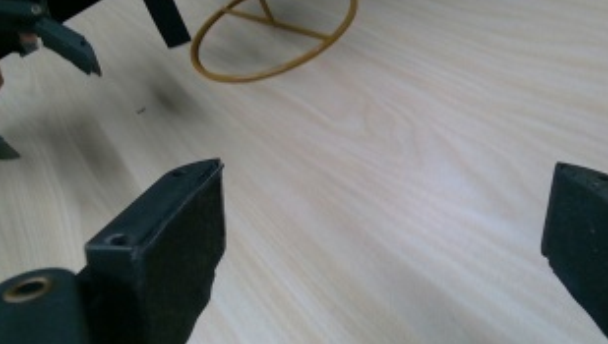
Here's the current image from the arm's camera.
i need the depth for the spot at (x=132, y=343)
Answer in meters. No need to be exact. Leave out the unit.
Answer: 0.07
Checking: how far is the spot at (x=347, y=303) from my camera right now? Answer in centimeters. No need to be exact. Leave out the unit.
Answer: 20
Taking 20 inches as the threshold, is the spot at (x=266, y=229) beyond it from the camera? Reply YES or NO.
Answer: NO
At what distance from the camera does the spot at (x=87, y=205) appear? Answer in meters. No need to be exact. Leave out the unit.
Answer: 0.32
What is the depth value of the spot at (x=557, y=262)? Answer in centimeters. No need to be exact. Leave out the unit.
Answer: 9
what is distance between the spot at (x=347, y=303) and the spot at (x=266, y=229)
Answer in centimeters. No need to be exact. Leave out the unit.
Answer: 7
